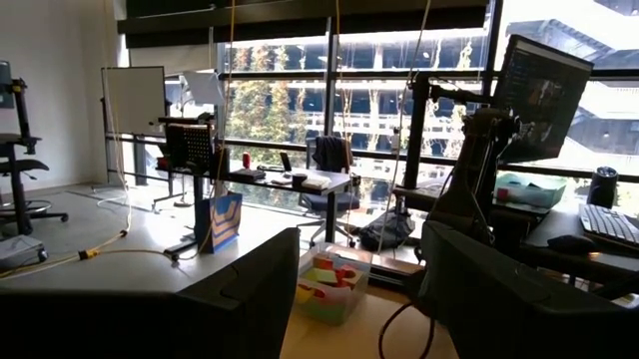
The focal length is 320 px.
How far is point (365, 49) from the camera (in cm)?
328.1
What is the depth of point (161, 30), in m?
4.12
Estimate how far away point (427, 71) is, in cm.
317.7
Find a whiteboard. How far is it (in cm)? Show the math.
Pixel: (132, 84)
Edges: (133, 67), (135, 133)
Apparent size = sqrt((135 - 133)^2 + (133 - 67)^2) = 66 px
Real size ≈ 73.3 cm
Depth = focal length * real size / apparent size = 320 * 73.3 / 66 = 355.4 cm
